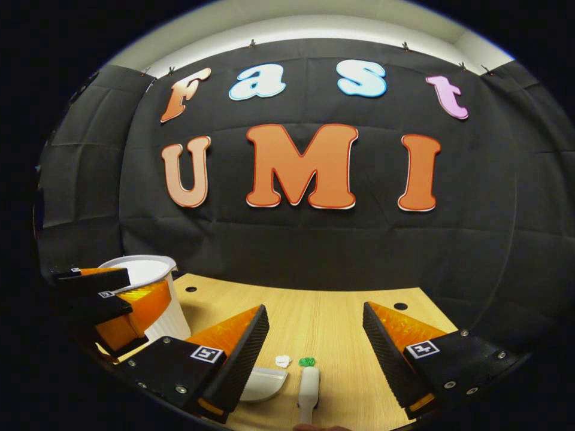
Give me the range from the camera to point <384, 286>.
60 cm

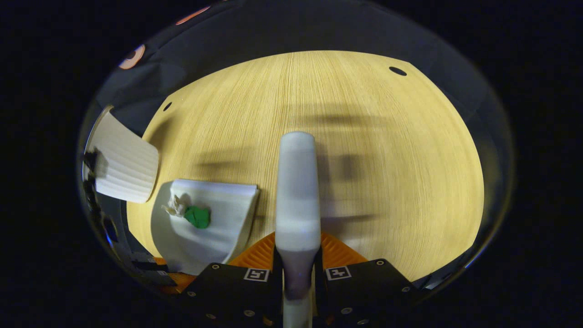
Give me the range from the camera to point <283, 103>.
21 cm

